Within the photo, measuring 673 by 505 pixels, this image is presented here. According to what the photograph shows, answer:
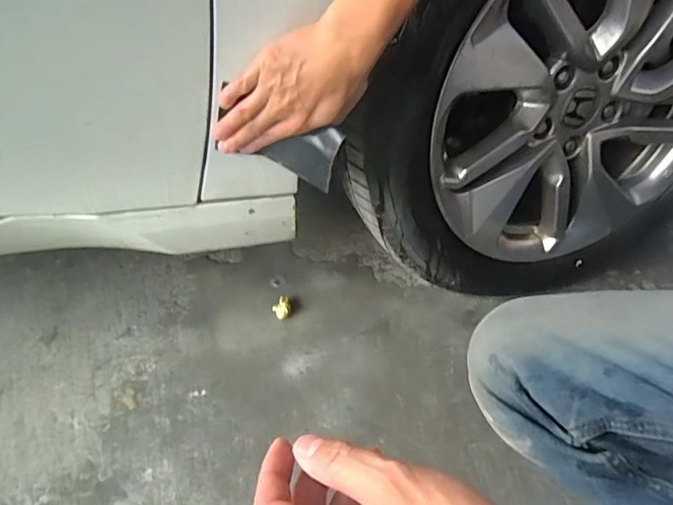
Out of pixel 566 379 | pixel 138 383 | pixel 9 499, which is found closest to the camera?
pixel 566 379

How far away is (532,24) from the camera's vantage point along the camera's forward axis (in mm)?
554

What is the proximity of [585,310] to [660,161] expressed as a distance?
49.8 cm

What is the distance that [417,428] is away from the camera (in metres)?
0.566

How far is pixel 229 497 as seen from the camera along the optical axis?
0.498 m

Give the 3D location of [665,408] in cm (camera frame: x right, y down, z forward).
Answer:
(21.5, 10.2, 30.3)

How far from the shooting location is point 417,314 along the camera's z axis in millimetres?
733

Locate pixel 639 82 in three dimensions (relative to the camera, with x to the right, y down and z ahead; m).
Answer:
(0.395, -0.221, 0.605)

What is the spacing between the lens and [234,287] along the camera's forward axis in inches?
30.61

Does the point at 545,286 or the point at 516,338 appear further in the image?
the point at 545,286

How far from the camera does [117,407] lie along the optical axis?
1.939ft

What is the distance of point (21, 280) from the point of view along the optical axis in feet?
2.632

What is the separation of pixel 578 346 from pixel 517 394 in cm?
5.6

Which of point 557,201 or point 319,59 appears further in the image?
point 557,201

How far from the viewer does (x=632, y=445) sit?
0.314m

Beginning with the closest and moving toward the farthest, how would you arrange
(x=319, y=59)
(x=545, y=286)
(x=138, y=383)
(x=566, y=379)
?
1. (x=566, y=379)
2. (x=319, y=59)
3. (x=138, y=383)
4. (x=545, y=286)

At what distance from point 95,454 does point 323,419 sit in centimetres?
26.7

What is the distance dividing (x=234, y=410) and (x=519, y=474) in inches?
13.50

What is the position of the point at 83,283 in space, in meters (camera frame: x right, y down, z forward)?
(-0.429, 0.052, 0.788)

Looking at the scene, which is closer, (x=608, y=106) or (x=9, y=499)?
(x=9, y=499)

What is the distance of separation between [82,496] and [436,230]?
20.14 inches

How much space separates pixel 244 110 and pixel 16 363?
0.500 m

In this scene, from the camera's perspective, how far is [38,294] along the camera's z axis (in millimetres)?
770
